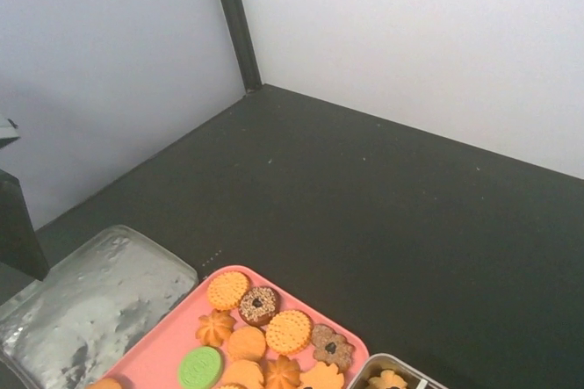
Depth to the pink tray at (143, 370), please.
37.7 centimeters
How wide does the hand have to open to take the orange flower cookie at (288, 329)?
4.5 centimeters
